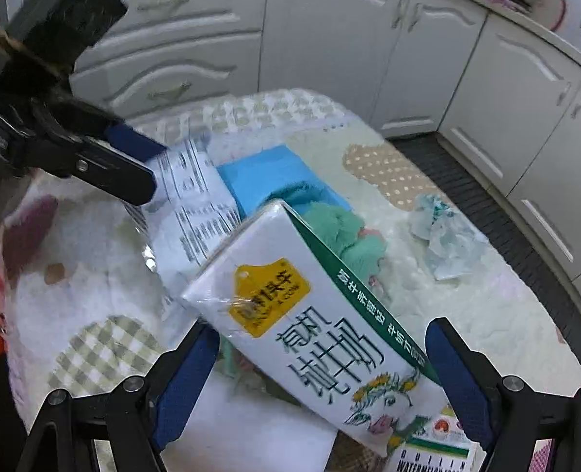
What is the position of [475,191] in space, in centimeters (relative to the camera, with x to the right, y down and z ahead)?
(77.8, -19.3, 108.6)

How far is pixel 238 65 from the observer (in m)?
0.641

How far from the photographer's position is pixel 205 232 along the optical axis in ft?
0.442

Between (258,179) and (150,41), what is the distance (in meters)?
0.564

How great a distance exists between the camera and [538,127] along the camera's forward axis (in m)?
0.763

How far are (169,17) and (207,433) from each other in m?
0.691

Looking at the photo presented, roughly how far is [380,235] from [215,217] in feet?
0.443

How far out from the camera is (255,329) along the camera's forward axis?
0.309 feet

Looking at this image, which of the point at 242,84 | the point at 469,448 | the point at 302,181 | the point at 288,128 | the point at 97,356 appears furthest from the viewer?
the point at 242,84

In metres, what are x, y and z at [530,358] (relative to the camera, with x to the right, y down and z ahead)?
(0.185, 0.096, 0.163)

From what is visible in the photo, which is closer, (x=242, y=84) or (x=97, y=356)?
(x=97, y=356)

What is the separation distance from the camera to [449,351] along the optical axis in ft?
0.277

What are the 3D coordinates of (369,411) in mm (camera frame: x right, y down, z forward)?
(31, 71, 103)

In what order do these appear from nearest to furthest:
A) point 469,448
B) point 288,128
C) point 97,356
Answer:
point 469,448 < point 97,356 < point 288,128

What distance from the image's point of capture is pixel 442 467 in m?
0.101

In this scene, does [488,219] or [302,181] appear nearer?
[302,181]

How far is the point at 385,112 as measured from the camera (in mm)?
1011

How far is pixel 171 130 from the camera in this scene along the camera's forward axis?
28.7 cm

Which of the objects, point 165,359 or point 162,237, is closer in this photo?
point 165,359

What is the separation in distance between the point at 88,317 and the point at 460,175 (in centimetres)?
134.6

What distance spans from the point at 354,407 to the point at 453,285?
143mm

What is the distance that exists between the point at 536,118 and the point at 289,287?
3.934 ft

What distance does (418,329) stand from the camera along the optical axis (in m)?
0.179
